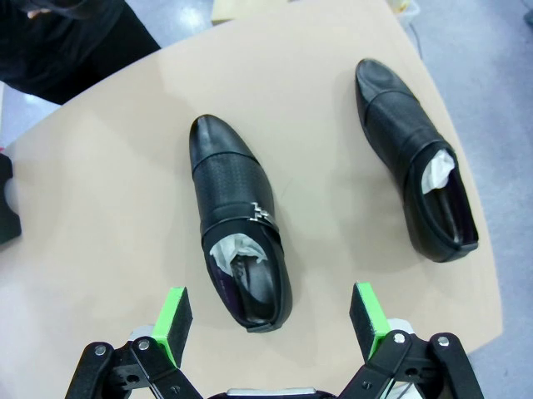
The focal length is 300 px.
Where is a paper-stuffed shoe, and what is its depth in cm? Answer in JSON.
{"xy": [416, 184], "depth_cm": 28.1}
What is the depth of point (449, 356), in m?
0.07
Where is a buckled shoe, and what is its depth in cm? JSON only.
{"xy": [237, 225], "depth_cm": 29.5}
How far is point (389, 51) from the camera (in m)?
0.38
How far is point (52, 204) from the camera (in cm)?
42.5
